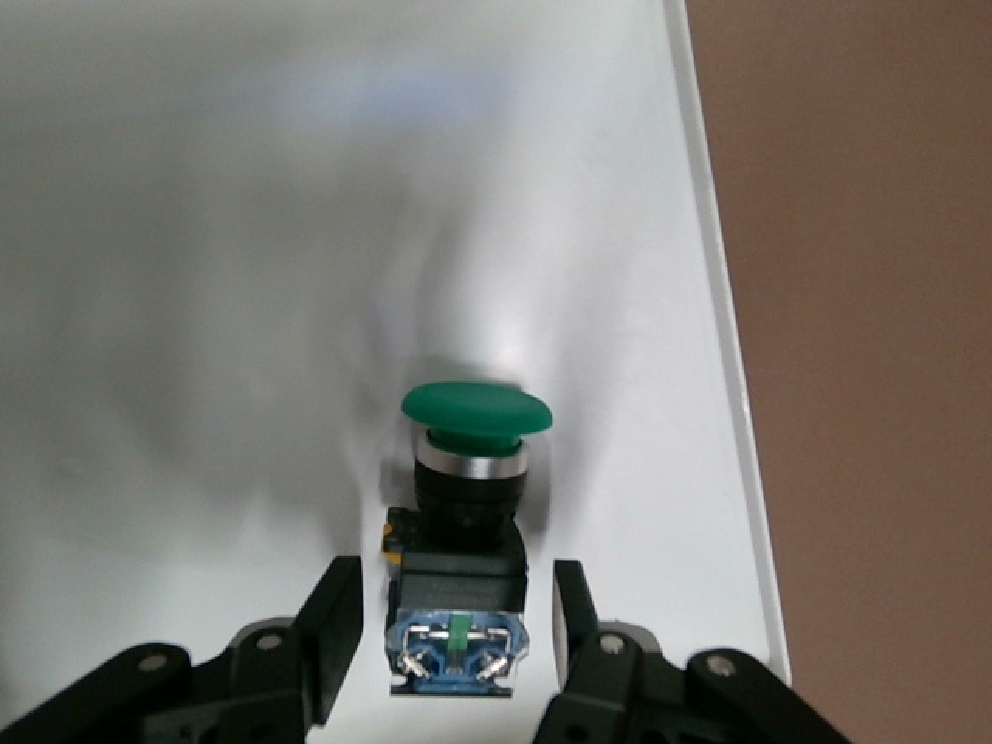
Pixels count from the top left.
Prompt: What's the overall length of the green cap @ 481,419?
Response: close to 1.5in

